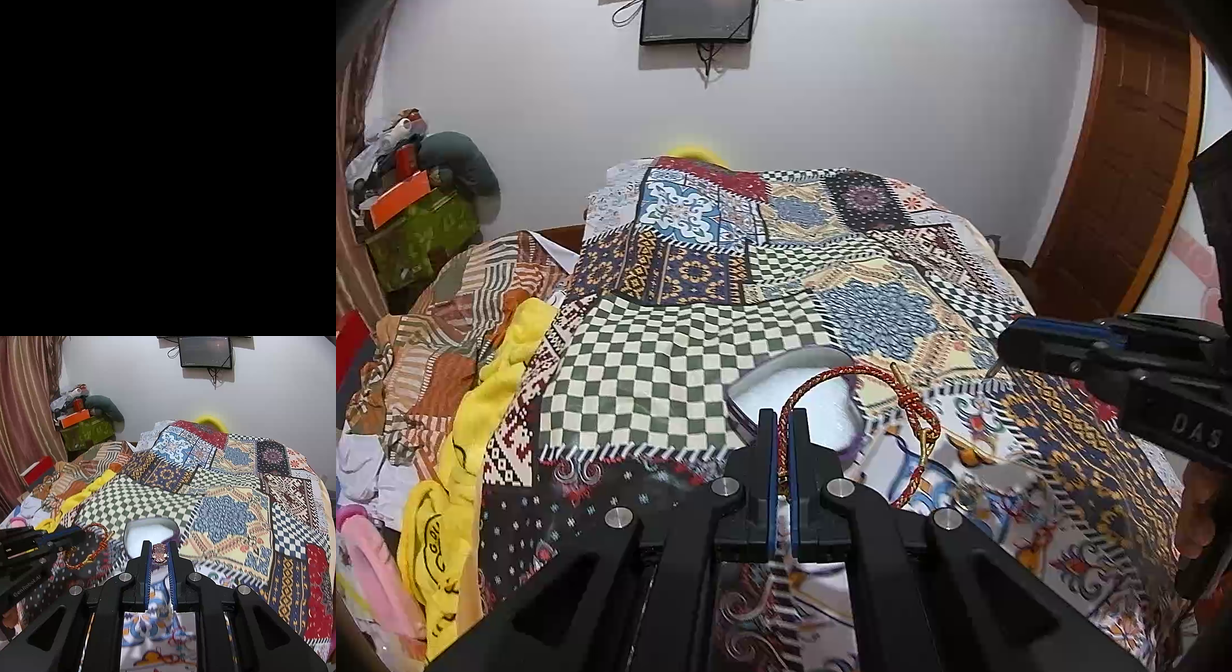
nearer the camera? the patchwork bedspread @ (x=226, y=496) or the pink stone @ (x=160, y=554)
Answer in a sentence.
Weighing the patchwork bedspread @ (x=226, y=496) against the pink stone @ (x=160, y=554) for camera distance, the nearer is the pink stone.
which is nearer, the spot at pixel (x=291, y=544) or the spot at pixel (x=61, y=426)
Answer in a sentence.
Of the spot at pixel (x=291, y=544) and the spot at pixel (x=61, y=426), the camera is closer to the spot at pixel (x=291, y=544).
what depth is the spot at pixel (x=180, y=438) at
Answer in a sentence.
In this image, the depth of the spot at pixel (x=180, y=438) is roughly 55.3 centimetres.
